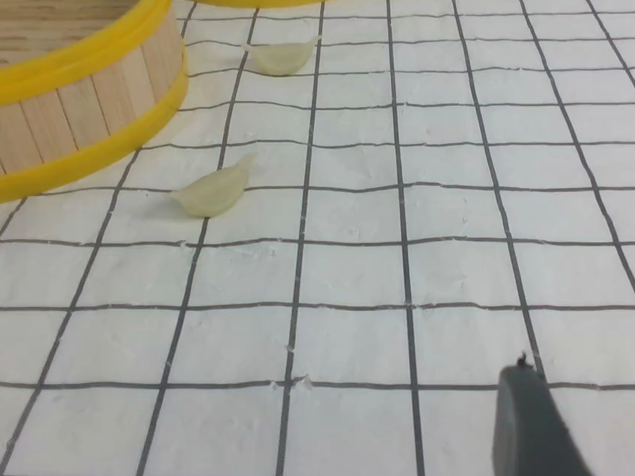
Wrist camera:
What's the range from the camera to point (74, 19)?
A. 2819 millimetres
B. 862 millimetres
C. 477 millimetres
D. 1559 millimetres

C

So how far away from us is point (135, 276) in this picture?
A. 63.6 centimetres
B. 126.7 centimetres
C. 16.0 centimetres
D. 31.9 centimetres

D

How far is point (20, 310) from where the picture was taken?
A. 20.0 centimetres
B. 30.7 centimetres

B

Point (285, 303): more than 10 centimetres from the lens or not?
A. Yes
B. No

A

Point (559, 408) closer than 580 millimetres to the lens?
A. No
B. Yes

B

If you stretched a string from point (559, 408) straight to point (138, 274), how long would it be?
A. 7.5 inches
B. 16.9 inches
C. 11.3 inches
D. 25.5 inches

A

